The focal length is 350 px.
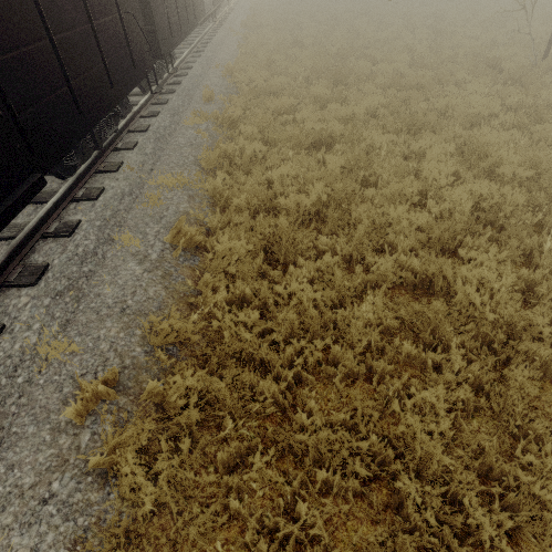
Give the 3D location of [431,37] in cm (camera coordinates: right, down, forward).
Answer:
(706, -1086, 1597)

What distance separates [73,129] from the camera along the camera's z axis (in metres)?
4.69

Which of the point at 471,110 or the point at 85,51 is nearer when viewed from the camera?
the point at 85,51

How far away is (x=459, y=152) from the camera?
289 inches

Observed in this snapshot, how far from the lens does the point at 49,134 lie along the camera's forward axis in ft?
13.7

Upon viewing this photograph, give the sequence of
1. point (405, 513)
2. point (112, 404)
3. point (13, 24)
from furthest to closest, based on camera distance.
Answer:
point (13, 24)
point (112, 404)
point (405, 513)

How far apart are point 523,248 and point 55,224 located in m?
6.95

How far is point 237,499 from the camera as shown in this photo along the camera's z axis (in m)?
2.94

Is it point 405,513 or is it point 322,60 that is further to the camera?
point 322,60

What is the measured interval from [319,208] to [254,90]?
6.38m

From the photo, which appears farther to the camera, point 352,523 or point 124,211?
point 124,211

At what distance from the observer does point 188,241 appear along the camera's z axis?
17.1 feet

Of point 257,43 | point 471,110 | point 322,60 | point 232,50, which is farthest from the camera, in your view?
point 257,43

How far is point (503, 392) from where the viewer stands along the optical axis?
11.1 ft

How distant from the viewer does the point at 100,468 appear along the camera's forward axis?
9.73ft

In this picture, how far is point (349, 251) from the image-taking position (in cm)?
523

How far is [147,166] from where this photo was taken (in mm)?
7027

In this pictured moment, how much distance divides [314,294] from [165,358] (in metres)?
1.81

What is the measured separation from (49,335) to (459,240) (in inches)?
222

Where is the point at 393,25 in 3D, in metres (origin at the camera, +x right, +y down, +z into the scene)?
(5.94, -12.71, 17.85)

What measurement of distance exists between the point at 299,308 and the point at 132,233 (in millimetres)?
2945

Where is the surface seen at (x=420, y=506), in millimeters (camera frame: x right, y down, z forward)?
(1192, 1894, 2947)

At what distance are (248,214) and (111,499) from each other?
449 centimetres
